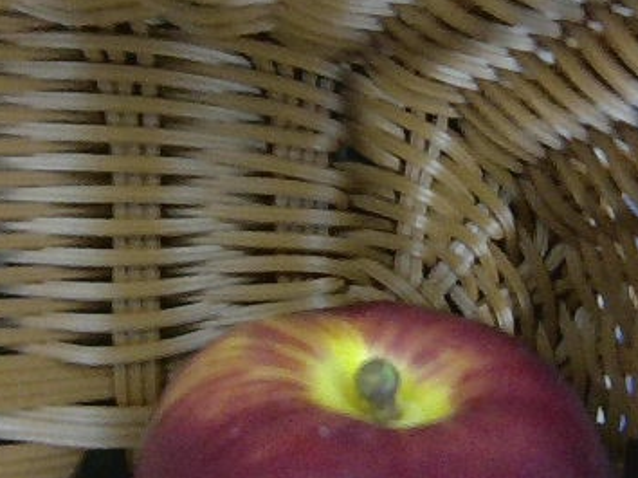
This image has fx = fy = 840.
the surface at (24,154) camera distance:
148 mm
proximity winner the surface at (0,134) vs the surface at (222,446):
The surface at (222,446)
Distance (the surface at (197,415), the surface at (271,31)):
68 mm
